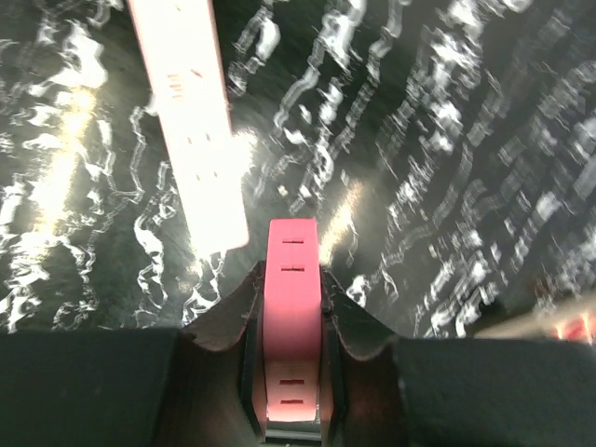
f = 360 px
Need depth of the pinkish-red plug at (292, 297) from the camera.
10.2 centimeters

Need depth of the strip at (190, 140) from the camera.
24.9 centimeters

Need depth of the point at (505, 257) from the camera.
43.3 centimeters

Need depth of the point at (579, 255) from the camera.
47.0 centimeters

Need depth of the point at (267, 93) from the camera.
28.8 centimeters

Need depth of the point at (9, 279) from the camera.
28.7 centimeters

